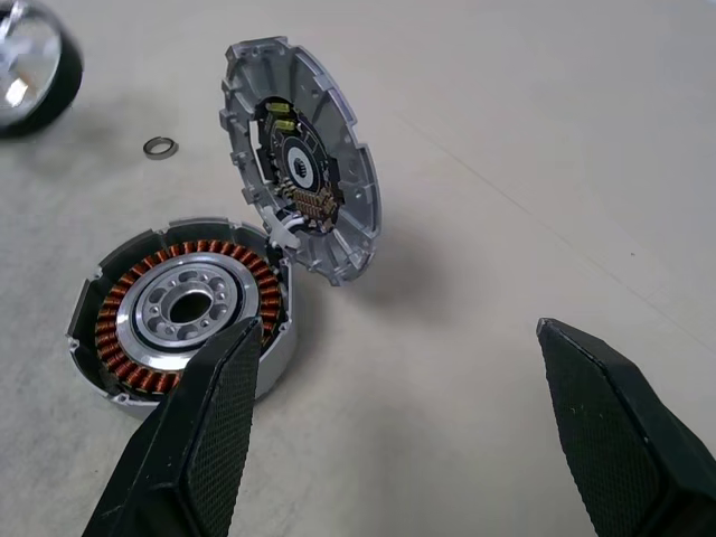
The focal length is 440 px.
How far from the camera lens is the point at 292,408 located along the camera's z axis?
7.01 inches

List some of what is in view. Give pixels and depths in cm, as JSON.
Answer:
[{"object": "housing", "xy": [184, 307], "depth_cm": 19.1}]

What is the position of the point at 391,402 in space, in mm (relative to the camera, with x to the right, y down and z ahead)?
(15, 53, 177)

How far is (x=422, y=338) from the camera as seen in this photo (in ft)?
0.640

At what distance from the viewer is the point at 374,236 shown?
14.0cm

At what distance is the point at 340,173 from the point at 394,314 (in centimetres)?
8.3

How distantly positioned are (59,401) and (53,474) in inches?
1.15

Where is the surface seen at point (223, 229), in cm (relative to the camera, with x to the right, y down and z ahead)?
(-6.2, -1.9, 20.9)

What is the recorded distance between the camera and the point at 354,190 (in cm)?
13.8

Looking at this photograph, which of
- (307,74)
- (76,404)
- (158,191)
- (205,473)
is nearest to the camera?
(205,473)

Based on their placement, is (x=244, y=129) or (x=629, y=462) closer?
(x=629, y=462)

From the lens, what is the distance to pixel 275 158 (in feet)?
0.579

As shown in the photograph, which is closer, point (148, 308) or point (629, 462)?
point (629, 462)

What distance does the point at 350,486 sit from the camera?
0.517ft

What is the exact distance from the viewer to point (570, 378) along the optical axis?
0.088 meters

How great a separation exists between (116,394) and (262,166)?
0.108 meters

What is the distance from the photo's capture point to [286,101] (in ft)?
0.495

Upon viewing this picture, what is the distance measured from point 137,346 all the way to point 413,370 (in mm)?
111
